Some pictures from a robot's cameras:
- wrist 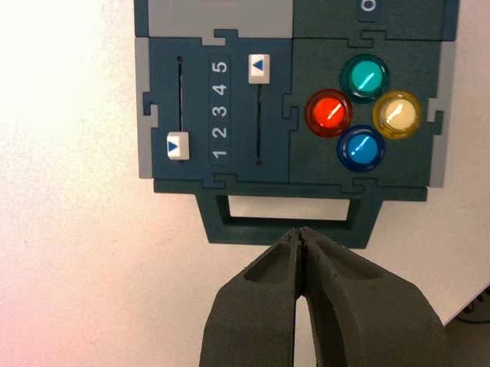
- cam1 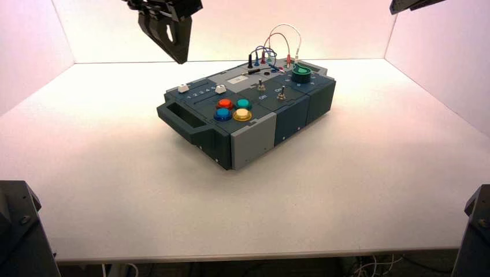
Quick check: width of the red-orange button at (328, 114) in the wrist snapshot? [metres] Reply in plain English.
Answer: Around 0.033 meters, I'd say.
